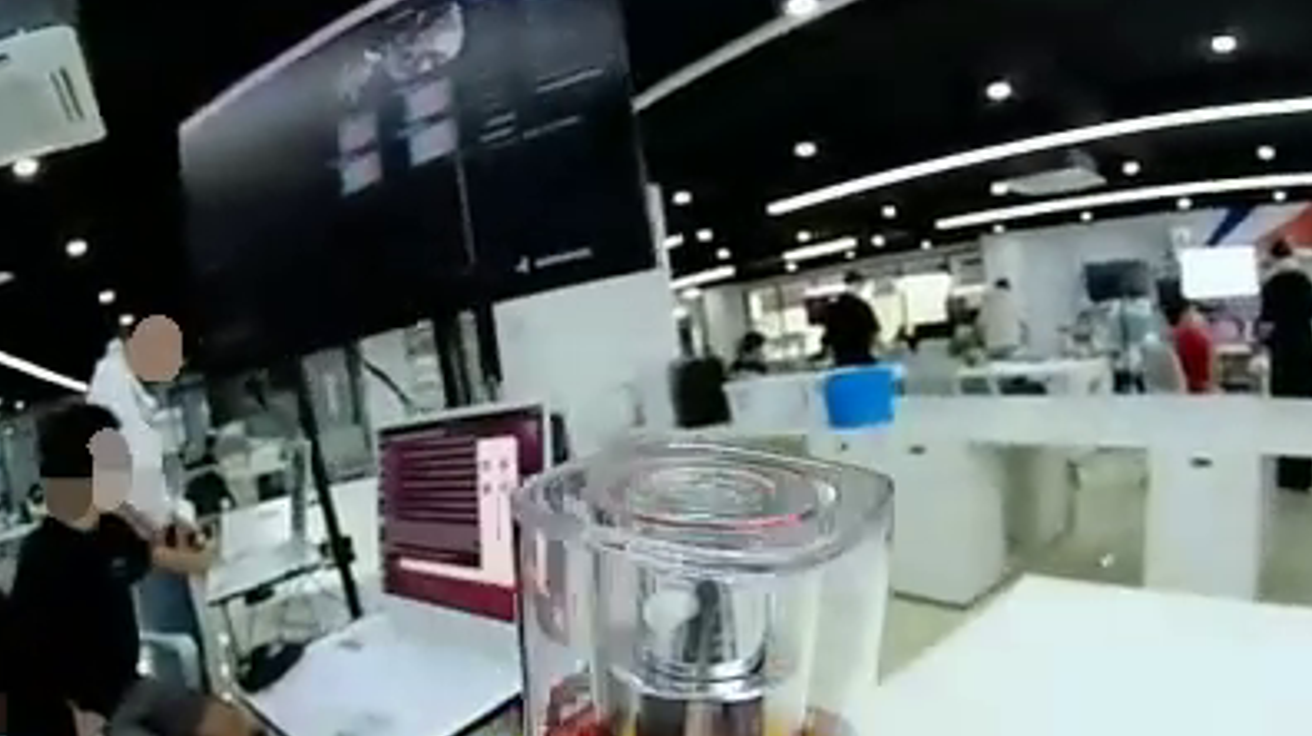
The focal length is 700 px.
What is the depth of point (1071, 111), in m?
3.937
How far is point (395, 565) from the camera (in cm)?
82.2
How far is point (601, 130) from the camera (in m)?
0.521
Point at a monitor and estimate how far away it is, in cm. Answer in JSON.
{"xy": [452, 469], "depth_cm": 73.5}
